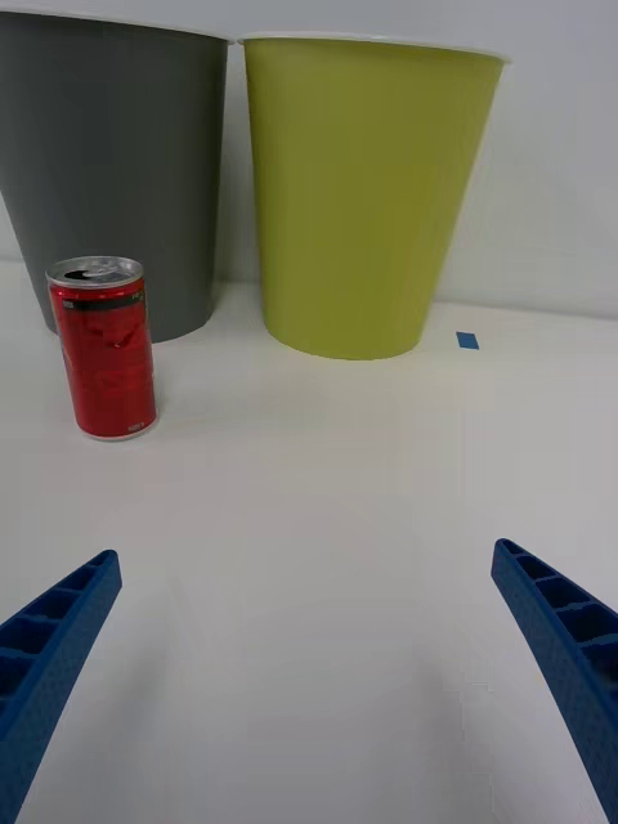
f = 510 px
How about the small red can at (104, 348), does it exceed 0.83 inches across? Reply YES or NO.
YES

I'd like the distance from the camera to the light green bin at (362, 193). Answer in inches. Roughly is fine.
14 inches

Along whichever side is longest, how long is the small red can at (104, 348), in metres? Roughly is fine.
0.11 metres

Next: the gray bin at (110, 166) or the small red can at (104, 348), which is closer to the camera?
the small red can

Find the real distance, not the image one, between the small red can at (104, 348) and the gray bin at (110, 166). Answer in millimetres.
152 millimetres

